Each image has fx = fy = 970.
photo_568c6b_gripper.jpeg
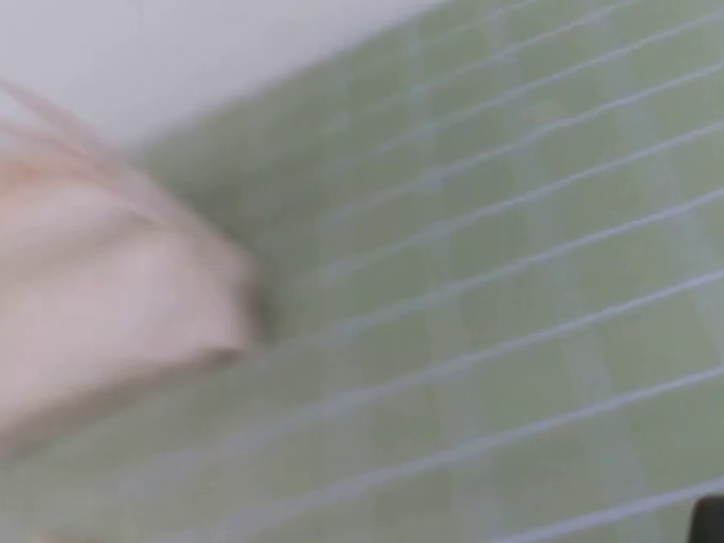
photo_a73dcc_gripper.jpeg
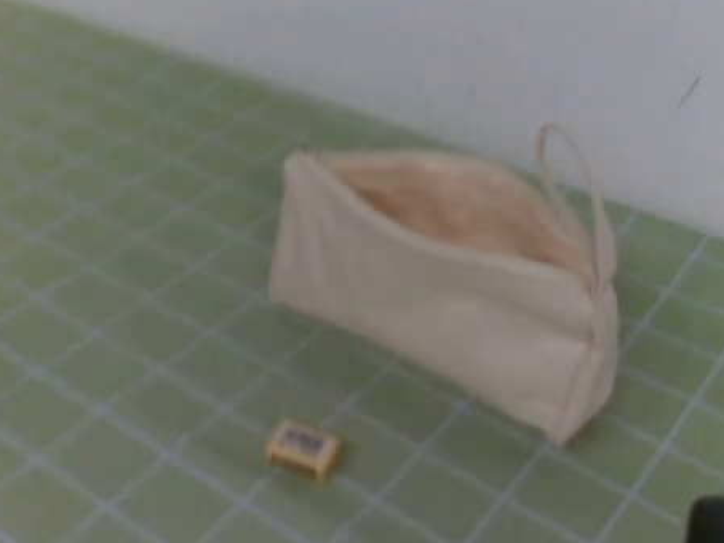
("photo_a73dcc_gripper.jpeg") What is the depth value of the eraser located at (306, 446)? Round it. 18 in, roughly.
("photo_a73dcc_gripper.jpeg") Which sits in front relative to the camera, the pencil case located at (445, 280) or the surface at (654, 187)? The pencil case located at (445, 280) is closest.
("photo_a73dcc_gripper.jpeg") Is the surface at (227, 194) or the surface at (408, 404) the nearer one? The surface at (408, 404) is closest.
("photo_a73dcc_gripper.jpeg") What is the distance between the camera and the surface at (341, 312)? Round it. The depth is 20 in.
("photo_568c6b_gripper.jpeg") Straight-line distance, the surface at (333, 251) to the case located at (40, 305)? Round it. Somewhere around 5 in.
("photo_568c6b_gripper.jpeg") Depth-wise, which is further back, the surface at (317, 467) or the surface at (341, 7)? It's the surface at (341, 7).
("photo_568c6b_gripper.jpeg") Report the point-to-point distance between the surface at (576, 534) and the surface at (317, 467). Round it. Approximately 4 in.
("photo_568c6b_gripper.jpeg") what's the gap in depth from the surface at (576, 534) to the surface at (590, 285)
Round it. About 3 in.
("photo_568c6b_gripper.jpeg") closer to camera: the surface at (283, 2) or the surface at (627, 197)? Looks like the surface at (627, 197).
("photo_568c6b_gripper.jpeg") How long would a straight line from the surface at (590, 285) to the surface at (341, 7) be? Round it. That's roughly 11 in.
